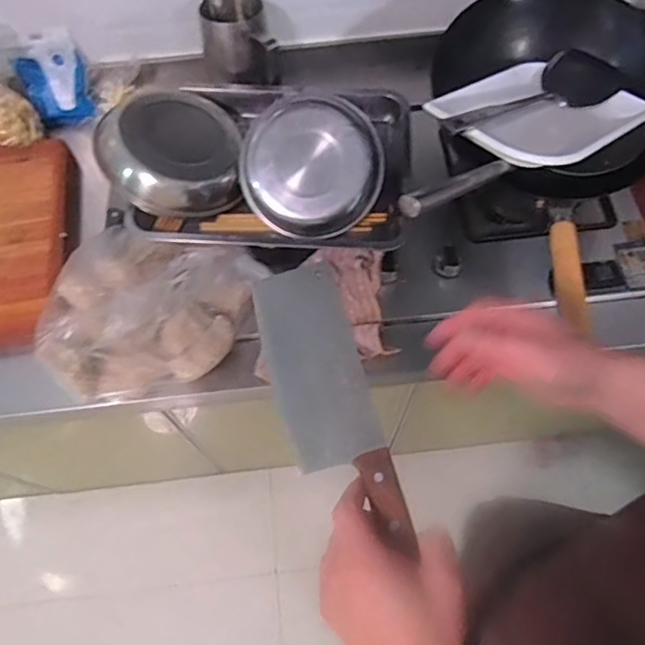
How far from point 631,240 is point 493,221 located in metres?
0.199

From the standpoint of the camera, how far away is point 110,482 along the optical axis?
130.2cm

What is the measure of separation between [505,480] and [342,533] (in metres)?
1.089

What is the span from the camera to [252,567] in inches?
55.24

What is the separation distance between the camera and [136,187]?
2.488ft

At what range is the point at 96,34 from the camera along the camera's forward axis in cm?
91.7

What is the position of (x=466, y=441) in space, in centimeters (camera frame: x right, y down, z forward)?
(36.0, 29.8, 142.7)

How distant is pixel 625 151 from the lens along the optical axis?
32.37 inches

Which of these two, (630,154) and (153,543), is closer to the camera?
(630,154)

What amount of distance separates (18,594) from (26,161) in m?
1.087

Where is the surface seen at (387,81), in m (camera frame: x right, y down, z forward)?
(0.117, -0.435, 1.024)

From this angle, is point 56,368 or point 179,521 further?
point 179,521

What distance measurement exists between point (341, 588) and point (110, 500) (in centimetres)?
117.4

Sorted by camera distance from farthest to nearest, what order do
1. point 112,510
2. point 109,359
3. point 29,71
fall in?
point 112,510
point 29,71
point 109,359

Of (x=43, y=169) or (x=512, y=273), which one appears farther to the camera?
(x=512, y=273)

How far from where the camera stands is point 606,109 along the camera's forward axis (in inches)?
31.81

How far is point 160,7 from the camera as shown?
890 mm

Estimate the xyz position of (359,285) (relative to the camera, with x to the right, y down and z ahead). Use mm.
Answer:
(53, -52, 803)

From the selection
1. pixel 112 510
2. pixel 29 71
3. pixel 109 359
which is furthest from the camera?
pixel 112 510

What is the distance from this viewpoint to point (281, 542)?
1361 millimetres

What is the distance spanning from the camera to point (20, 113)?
90.2cm

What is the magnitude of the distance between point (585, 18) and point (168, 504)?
1.305 m

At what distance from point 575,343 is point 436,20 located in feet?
2.367
